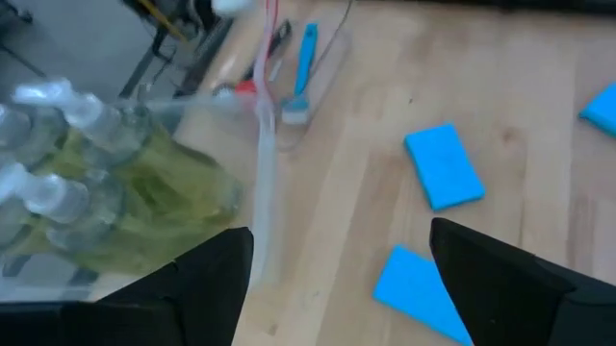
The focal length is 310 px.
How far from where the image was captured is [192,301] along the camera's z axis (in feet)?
0.21

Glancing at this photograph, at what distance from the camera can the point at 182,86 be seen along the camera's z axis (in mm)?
500

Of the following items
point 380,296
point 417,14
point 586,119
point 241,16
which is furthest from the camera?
point 241,16

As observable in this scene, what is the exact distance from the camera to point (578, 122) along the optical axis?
387 millimetres

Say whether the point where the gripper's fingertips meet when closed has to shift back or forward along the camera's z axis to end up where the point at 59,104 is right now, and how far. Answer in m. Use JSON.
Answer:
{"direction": "forward", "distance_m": 0.094}

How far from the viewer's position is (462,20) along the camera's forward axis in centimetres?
47.7

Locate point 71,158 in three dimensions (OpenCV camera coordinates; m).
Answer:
(-0.180, -0.014, 0.232)

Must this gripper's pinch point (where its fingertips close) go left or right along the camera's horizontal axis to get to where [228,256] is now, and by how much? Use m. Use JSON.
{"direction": "left", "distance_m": 0.032}

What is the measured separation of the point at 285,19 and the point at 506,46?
1.151ft

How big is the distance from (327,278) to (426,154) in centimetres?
19.4

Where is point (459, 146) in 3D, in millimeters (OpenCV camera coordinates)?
(184, -37, 383)

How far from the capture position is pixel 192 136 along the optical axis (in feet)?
1.56

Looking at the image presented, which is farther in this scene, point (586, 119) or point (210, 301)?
point (586, 119)

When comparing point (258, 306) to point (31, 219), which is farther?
point (258, 306)

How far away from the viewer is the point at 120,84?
169.0 centimetres

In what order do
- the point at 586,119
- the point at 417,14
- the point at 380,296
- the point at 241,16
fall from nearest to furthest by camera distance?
1. the point at 380,296
2. the point at 586,119
3. the point at 417,14
4. the point at 241,16

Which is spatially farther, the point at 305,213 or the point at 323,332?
the point at 305,213

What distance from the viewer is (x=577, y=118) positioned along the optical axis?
15.33 inches

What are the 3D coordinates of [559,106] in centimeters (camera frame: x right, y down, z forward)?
(32.3, -9.1, 39.9)

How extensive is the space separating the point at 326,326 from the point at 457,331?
0.441 ft

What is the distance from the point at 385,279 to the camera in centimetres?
33.9

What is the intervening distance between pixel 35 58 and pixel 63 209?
2.39m

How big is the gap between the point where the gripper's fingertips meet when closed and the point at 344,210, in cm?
28.6

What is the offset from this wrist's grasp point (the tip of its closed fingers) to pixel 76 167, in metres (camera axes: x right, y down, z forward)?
(-0.187, -0.025, 0.124)

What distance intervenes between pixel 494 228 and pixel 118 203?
0.38m

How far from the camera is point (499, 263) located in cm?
7.2

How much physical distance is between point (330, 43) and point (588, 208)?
1.335 feet
